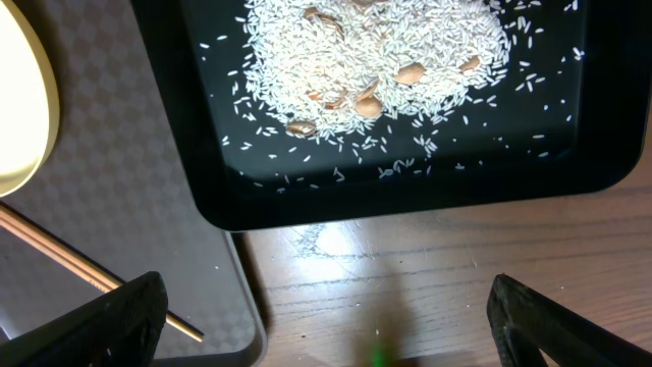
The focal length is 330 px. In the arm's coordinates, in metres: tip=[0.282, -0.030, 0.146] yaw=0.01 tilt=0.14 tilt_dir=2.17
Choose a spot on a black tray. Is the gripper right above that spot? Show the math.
Black tray: pixel (592, 144)
Spot straight below the gripper: (340, 163)
Offset right in the picture ~ 0.162 m
Offset up in the picture ~ 0.020 m
Picture right, in the arm's axes = (cos(yaw), sin(yaw)) = (cos(0.01), sin(0.01)) = (1.000, 0.010)
Picture up, in the arm's axes = (-sin(yaw), cos(yaw)) = (-0.010, 1.000)
Move = offset right * picture right + offset up * picture up = 0.162 * (1.000, 0.010) + 0.020 * (-0.010, 1.000) = (0.162, 0.022) m
Goal = tip + move = (0.282, -0.030) + (0.162, 0.022) = (0.444, -0.008) m
Distance to move = sqrt(0.162**2 + 0.022**2) = 0.163 m
Lined up (within 0.02 m)? 0.163 >= 0.02, so no
